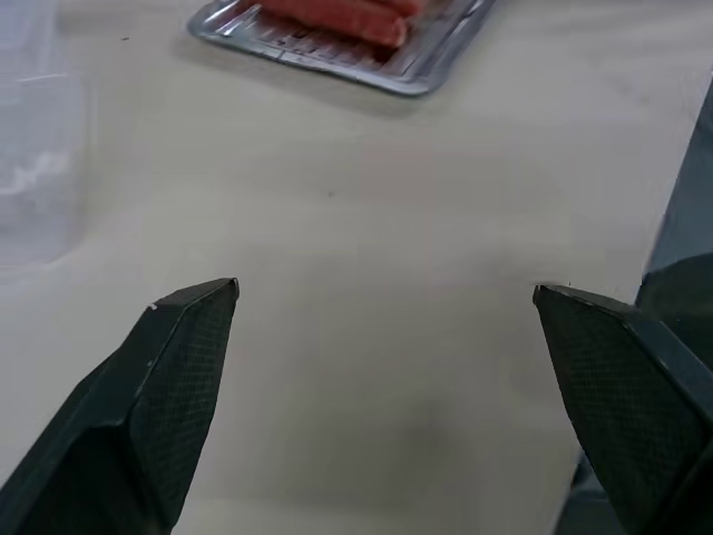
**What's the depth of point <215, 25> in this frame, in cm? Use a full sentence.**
The distance from the camera to point <215, 25> is 24.7 centimetres.

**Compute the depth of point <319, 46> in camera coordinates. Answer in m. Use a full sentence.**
In camera coordinates, point <319, 46> has a depth of 0.230 metres.

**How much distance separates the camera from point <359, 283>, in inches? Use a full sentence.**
Point <359, 283> sits 5.7 inches from the camera.

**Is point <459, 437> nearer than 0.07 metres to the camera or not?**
no

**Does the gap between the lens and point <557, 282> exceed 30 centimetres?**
no

